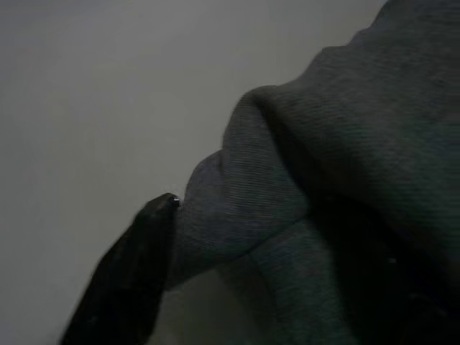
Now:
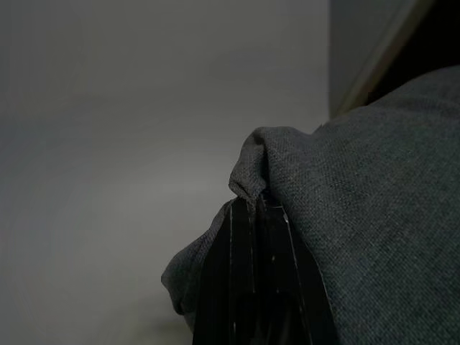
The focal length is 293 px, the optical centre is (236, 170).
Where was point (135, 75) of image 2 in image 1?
out of view
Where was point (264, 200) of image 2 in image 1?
on the gripper
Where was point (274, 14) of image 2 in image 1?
out of view
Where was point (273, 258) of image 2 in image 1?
on the gripper
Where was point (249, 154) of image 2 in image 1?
moved
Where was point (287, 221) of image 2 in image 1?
on the gripper
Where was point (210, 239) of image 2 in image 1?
on the gripper
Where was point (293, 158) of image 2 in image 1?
moved
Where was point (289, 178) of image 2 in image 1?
moved
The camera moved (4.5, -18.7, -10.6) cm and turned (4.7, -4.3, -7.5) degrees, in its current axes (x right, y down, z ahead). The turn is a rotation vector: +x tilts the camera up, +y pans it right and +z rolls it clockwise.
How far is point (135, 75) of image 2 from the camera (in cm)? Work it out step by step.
In image 1: out of view, so can't triangulate
Depth ~ 31.8 cm
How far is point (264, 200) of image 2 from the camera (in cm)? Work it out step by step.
In image 1: it moves with the camera, so can't triangulate
Depth ~ 9.9 cm
